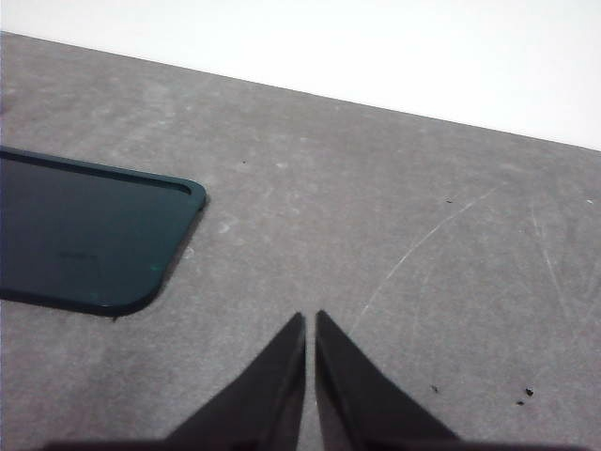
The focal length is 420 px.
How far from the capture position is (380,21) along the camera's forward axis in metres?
0.62

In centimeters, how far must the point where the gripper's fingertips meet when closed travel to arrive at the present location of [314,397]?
12.8

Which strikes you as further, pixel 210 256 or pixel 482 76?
pixel 482 76

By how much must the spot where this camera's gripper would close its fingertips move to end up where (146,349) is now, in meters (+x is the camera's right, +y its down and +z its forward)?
(-0.092, 0.041, 0.118)

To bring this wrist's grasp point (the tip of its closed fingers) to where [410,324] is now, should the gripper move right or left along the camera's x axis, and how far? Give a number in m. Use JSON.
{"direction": "right", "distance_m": 0.070}

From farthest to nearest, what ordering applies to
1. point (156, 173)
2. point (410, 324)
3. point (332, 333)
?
point (156, 173)
point (410, 324)
point (332, 333)

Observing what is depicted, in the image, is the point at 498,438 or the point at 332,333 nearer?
the point at 332,333

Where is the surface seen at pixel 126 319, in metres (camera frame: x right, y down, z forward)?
(-0.109, 0.057, 0.255)

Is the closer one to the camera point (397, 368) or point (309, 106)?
point (397, 368)

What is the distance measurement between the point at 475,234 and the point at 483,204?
7.4 centimetres

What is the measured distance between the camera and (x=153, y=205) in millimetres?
353

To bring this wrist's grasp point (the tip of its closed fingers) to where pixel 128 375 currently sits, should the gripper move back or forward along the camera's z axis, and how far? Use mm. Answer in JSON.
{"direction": "forward", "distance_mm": 102}

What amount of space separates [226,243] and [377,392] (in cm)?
26.6

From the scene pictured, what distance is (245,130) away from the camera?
0.52 m

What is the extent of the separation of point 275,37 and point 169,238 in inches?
17.27

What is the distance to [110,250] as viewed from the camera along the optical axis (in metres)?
0.30

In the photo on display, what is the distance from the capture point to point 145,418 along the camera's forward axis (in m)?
0.21

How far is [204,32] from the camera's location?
0.65m

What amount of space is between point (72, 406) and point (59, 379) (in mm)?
18

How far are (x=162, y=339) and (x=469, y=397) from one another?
184 millimetres

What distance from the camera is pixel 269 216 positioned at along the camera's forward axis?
1.230 ft

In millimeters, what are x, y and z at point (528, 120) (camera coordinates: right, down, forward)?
(351, -165, 679)

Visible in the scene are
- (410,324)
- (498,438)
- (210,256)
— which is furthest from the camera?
(210,256)

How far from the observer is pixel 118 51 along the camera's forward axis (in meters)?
0.67

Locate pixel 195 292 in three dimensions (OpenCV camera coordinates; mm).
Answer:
(-75, 46, 284)

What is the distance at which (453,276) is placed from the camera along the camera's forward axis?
13.78 inches

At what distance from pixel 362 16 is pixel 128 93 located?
13.58 inches
